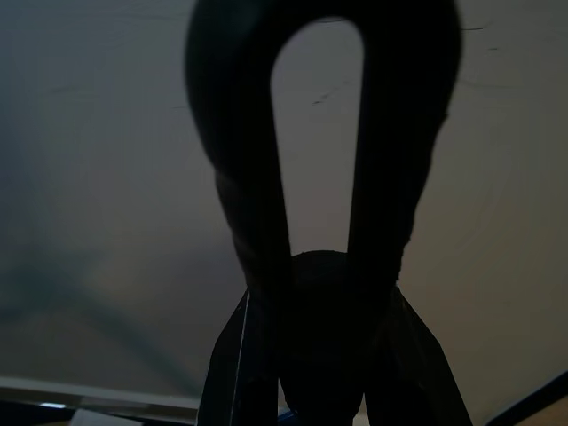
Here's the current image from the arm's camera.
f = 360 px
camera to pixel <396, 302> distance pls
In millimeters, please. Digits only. 74
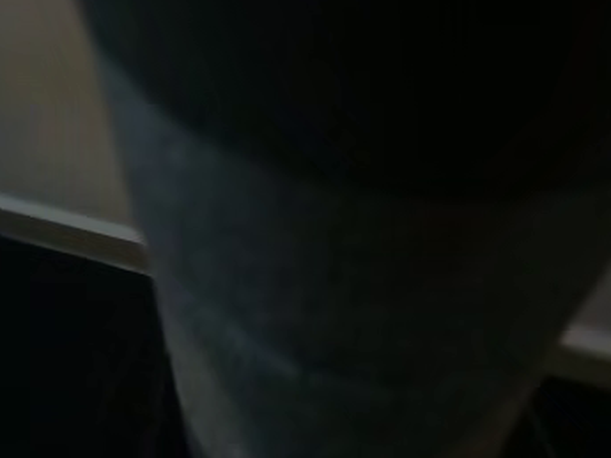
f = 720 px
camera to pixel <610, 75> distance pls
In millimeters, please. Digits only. 41
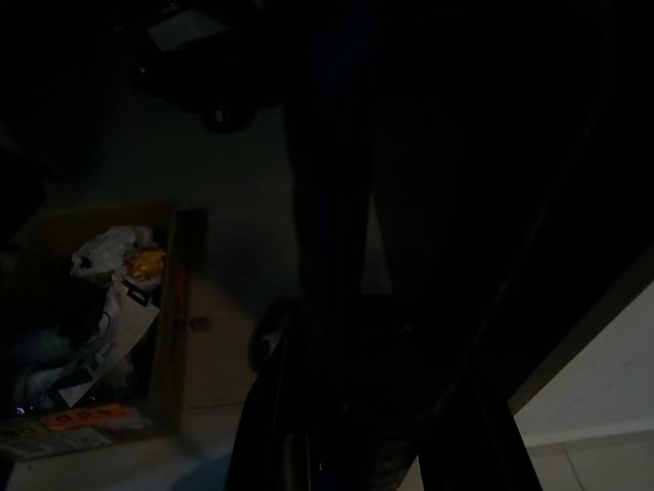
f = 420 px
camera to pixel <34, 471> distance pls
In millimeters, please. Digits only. 710
